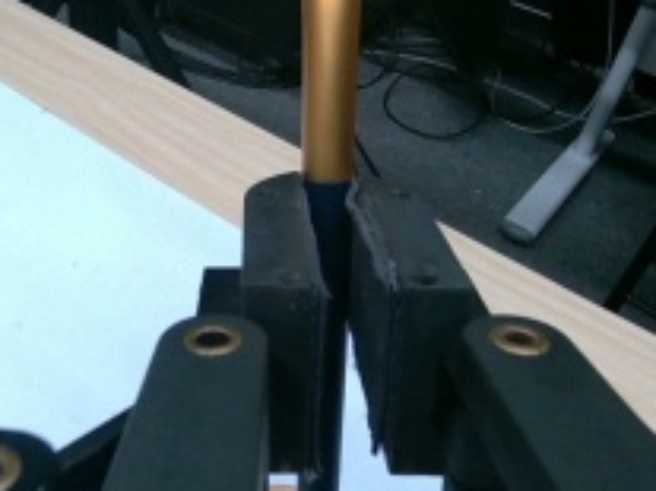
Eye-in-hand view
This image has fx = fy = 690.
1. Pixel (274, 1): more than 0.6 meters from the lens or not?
yes
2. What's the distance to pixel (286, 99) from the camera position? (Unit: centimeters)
165.8 centimeters
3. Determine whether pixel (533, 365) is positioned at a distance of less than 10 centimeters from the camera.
yes
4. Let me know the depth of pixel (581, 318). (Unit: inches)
14.4 inches
